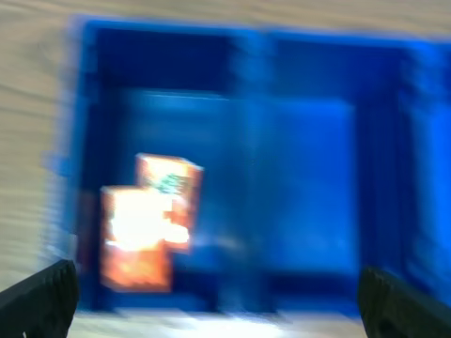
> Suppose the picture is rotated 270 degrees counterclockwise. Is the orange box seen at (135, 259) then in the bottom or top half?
top
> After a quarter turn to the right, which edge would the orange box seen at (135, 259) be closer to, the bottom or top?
top
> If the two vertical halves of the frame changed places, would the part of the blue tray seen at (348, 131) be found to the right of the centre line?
no
